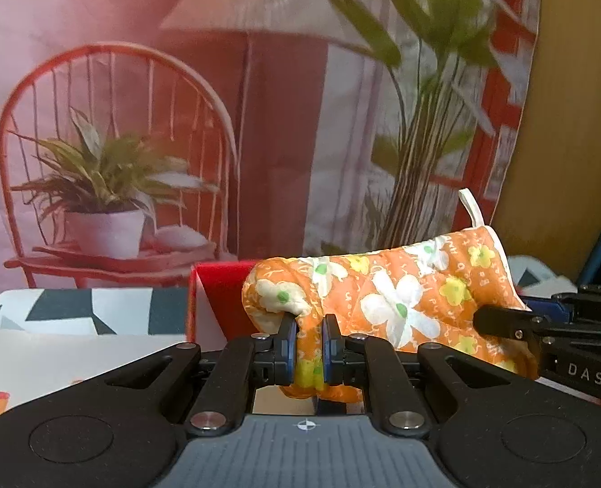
I'd like the distance from the camera to pixel (x=212, y=158).
(a) 441 mm (b) 299 mm (c) 651 mm
(a) 441 mm
I'd like the distance from the camera to pixel (x=476, y=45).
(a) 404 mm (b) 249 mm
(a) 404 mm
I'd like the distance from the camera to pixel (x=61, y=348).
(a) 496 mm (b) 297 mm (c) 178 mm
(b) 297 mm
